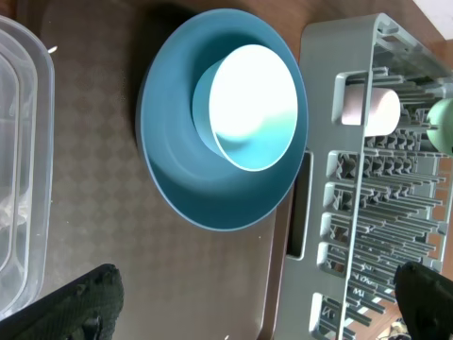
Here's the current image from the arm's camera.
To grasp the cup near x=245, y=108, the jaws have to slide left.
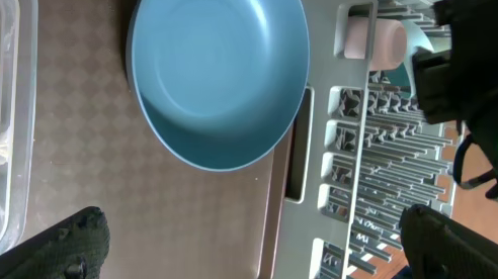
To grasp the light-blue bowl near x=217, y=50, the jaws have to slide left.
